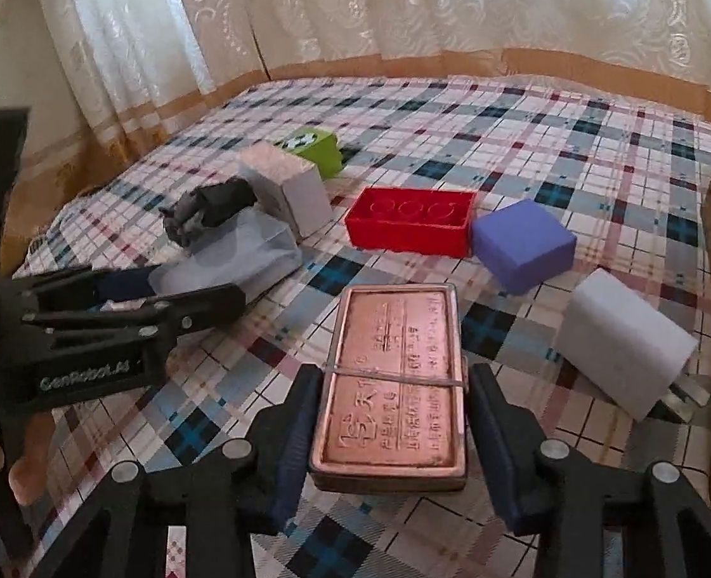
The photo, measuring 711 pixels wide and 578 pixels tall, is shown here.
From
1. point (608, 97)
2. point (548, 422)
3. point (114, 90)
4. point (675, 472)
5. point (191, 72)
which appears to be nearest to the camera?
point (675, 472)

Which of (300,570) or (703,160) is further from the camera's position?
(703,160)

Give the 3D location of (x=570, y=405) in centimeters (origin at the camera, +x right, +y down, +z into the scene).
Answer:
(7.9, 4.5, 12.5)

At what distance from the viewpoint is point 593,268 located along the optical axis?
0.539 ft

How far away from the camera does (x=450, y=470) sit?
9.0 cm

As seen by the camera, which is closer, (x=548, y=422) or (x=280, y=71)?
(x=548, y=422)

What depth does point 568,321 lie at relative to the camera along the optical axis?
123 millimetres

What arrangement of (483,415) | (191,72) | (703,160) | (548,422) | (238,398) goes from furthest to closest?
(191,72), (703,160), (238,398), (548,422), (483,415)

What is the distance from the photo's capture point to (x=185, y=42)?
525mm

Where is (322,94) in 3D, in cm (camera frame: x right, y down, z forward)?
(-4.5, -24.0, 44.0)

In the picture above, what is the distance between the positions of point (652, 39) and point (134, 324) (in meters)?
0.422

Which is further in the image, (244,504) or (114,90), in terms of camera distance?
(114,90)

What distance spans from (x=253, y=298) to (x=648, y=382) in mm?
184

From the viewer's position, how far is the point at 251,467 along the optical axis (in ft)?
0.252

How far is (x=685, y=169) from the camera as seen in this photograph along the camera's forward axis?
0.194m

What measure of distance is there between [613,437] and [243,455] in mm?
122

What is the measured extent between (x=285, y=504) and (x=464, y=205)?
0.163 m

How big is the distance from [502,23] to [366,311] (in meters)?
0.360

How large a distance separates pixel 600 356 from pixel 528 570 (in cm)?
7.7

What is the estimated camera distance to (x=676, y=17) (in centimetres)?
18.0

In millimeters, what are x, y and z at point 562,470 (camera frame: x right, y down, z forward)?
(42, 38, 66)

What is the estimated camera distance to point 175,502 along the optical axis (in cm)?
6.8

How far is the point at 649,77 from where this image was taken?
24.2 centimetres
